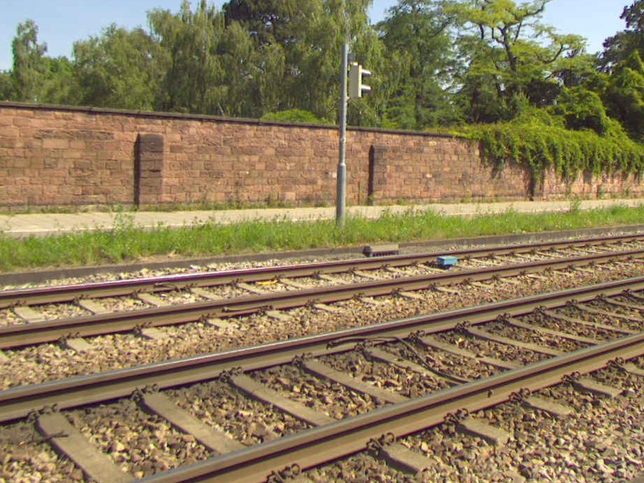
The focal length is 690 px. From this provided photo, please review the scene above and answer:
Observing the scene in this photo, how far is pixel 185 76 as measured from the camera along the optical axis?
4839 centimetres

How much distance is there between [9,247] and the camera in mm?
8401

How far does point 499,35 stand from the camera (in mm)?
45855

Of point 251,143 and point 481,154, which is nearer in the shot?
point 251,143

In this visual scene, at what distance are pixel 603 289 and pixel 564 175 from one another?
60.3 ft

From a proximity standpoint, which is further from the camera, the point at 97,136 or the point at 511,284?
the point at 97,136

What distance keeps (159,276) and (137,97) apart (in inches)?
2184

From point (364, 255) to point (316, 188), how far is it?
723cm

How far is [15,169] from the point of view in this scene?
13239mm

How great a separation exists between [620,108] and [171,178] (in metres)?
22.9

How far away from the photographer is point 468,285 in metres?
8.88

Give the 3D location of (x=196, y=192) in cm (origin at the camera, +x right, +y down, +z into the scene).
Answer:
(-285, -108, 1578)

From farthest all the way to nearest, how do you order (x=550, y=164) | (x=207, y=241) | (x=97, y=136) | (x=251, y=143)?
1. (x=550, y=164)
2. (x=251, y=143)
3. (x=97, y=136)
4. (x=207, y=241)

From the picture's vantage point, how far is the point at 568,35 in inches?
1653

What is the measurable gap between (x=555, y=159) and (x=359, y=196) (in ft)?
30.0

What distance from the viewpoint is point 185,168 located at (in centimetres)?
1549

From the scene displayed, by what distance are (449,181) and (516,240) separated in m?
7.77

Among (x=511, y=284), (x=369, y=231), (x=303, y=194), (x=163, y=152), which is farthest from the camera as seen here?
(x=303, y=194)

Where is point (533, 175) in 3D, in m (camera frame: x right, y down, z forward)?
(7.35, -2.22, 23.90)

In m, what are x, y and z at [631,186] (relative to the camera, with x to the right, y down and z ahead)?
(13.31, -2.29, 29.55)

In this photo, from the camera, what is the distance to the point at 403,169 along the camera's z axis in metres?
20.0

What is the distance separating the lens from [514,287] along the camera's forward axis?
8.81m
